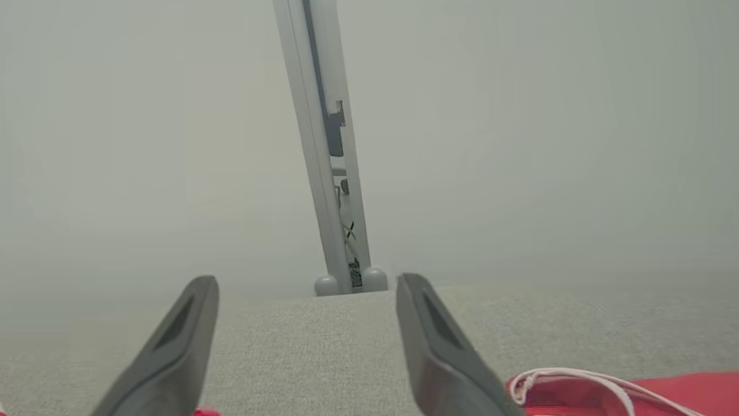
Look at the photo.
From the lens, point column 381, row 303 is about 390 mm away.
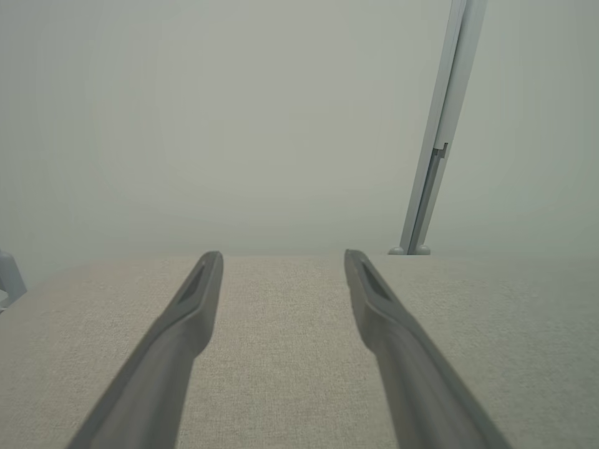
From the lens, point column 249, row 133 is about 658 mm away.
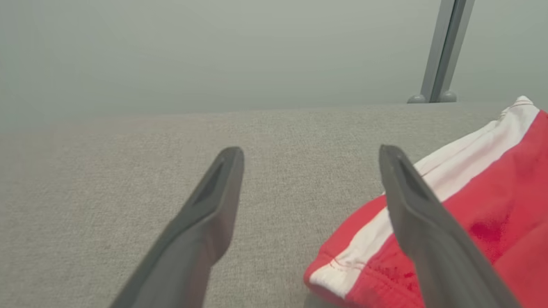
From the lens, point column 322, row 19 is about 593 mm away.
